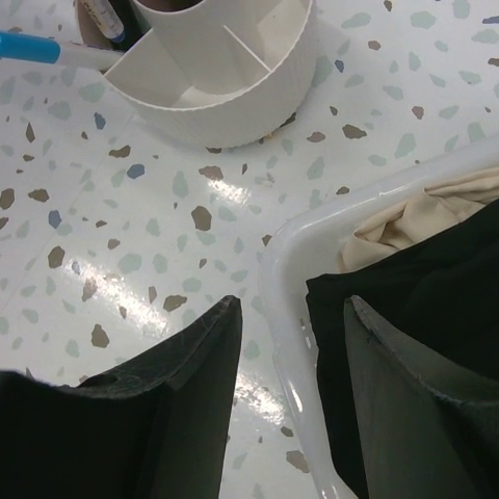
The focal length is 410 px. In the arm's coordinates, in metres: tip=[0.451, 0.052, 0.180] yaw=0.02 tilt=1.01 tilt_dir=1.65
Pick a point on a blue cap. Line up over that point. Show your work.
Blue cap: at (3, 44)
Spot straight below the gripper: (306, 306)
Error right in the image ≈ -0.139 m
Error up in the image ≈ 0.123 m
Image right, in the arm's axes = (cos(yaw), sin(yaw)) = (cos(0.02), sin(0.02)) = (1.000, 0.020)
Image up, in the arm's axes = (-sin(yaw), cos(yaw)) = (-0.020, 1.000)
Move = error right * image right + error up * image up = -0.139 * (1.000, 0.020) + 0.123 * (-0.020, 1.000) = (-0.141, 0.120) m
New position = tip + move = (0.451, 0.052) + (-0.141, 0.120) = (0.310, 0.172) m
Length of the move = sqrt((-0.141)^2 + 0.120^2) = 0.185 m
Lined up before the move (within 0.02 m)? 0.185 >= 0.02, so no
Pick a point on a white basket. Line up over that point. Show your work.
White basket: at (301, 252)
Spot straight below the gripper: (306, 306)
Error right in the image ≈ -0.001 m
Error up in the image ≈ 0.029 m
Image right, in the arm's axes = (cos(yaw), sin(yaw)) = (cos(0.02), sin(0.02)) = (1.000, 0.020)
Image up, in the arm's axes = (-sin(yaw), cos(yaw)) = (-0.020, 1.000)
Move = error right * image right + error up * image up = -0.001 * (1.000, 0.020) + 0.029 * (-0.020, 1.000) = (-0.002, 0.029) m
New position = tip + move = (0.451, 0.052) + (-0.002, 0.029) = (0.449, 0.081) m
Length of the move = sqrt((-0.002)^2 + 0.029^2) = 0.029 m
Lined up before the move (within 0.02 m)? 0.029 >= 0.02, so no
